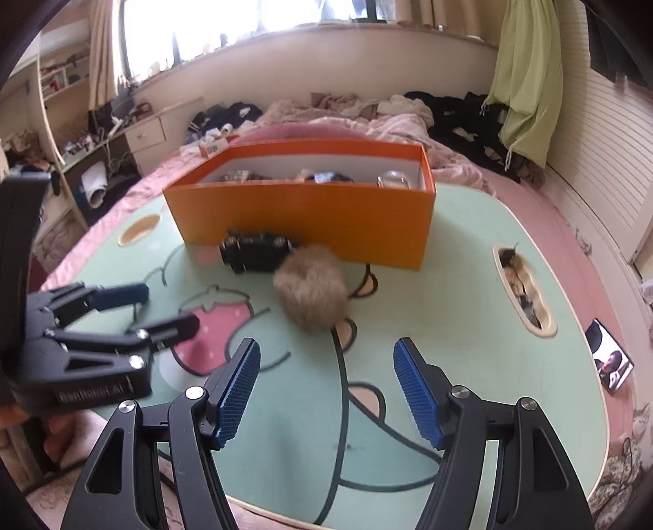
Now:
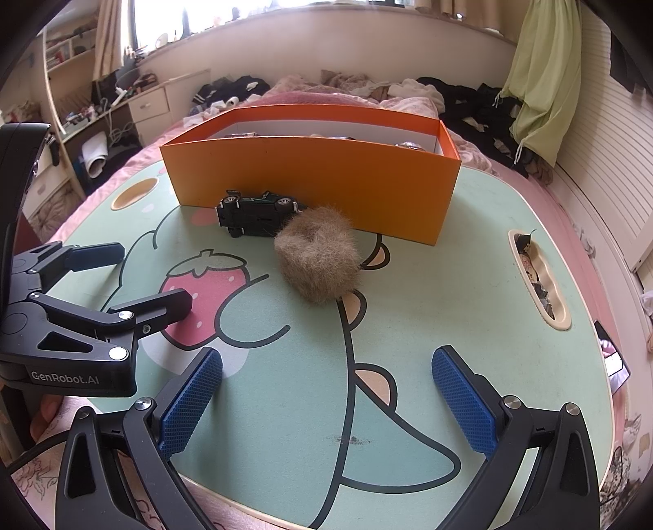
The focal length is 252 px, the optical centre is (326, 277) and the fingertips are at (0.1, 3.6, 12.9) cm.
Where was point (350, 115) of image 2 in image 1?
[338, 148]
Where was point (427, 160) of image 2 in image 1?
[406, 195]
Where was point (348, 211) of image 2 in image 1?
[338, 245]
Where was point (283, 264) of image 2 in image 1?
[282, 299]
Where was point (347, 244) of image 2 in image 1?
[336, 279]
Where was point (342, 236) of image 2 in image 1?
[331, 272]
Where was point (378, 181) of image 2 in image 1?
[363, 219]
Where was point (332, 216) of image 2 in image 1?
[321, 254]
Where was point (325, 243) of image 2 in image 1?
[316, 280]
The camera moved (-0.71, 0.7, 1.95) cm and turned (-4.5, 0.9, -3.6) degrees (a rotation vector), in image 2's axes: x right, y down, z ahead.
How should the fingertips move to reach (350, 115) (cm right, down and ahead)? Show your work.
Same point in image 1: (338, 148)
Lens distortion: too large to triangulate
Depth ≈ 22.0 cm
Right of the camera ≈ 2.5 cm
Down from the camera ≈ -16.7 cm
From the fingertips = (right, down, depth) − fingertips = (2.5, -16.7, 22.0) − (0.1, 3.6, 12.9) = (2.4, -20.3, 9.1) cm
If I closed now, would that point be between the fingertips? no
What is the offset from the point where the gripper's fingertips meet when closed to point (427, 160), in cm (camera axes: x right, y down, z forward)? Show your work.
Same point in image 1: (406, 195)
Lens distortion: too large to triangulate
Depth ≈ 12.3 cm
Right of the camera ≈ 5.7 cm
Down from the camera ≈ -6.6 cm
From the fingertips = (right, down, depth) − fingertips = (5.7, -6.6, 12.3) − (0.1, 3.6, 12.9) = (5.6, -10.2, -0.6) cm
If I closed now, would that point be between the fingertips? no
